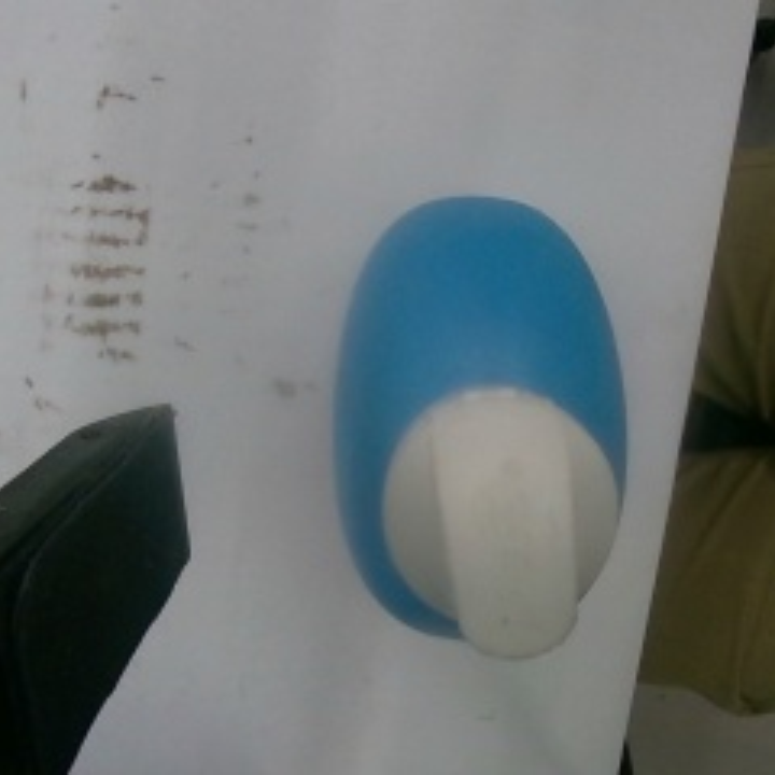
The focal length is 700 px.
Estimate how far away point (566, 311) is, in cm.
11.9
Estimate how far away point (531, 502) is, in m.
0.088
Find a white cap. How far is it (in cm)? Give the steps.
Position in the image: (502, 492)
Endpoints: (446, 614), (552, 403)
Size in the image = √((552 - 446)² + (614 - 403)²) = 236 px
Actual size ≈ 3.2 cm
Distance = focal length · actual size / size in the image = 700 · 3.2 / 236 = 9.5 cm
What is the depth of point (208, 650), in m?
0.295
